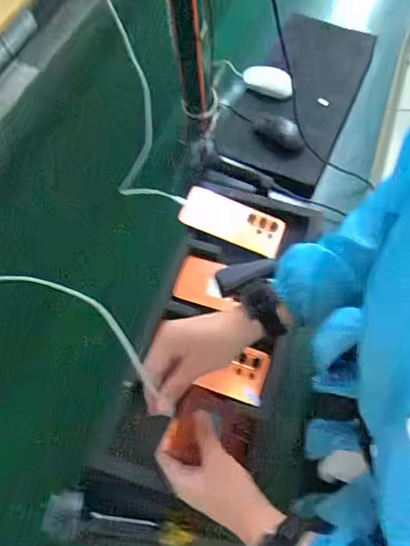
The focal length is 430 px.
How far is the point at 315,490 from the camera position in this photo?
542 millimetres

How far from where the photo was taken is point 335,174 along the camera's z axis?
2.533ft

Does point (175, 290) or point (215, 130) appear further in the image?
point (215, 130)

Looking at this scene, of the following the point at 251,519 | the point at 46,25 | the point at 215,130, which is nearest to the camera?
the point at 251,519

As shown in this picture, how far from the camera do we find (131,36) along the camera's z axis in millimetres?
677

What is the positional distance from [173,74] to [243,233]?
30.1 centimetres

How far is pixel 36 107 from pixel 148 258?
0.264 metres

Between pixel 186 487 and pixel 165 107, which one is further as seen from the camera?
pixel 165 107

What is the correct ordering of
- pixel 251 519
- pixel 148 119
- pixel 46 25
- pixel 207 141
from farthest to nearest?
1. pixel 207 141
2. pixel 148 119
3. pixel 46 25
4. pixel 251 519

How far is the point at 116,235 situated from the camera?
676 mm

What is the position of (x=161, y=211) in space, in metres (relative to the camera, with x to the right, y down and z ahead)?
(-0.068, -0.099, 0.688)

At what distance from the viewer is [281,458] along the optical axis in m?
0.562

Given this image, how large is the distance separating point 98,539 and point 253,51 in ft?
3.428

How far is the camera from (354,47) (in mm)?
1059

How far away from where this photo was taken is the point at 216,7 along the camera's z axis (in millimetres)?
844

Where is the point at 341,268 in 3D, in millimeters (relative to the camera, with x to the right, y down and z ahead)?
(138, -5, 421)

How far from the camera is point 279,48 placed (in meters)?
1.026

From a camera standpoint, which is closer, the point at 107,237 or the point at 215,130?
the point at 107,237

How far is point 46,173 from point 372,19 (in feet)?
3.269

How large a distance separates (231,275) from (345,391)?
0.605 ft

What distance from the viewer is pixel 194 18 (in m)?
0.635

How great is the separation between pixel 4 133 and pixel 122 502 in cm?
50.3

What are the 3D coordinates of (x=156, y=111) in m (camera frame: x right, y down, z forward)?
(-0.088, -0.294, 0.777)
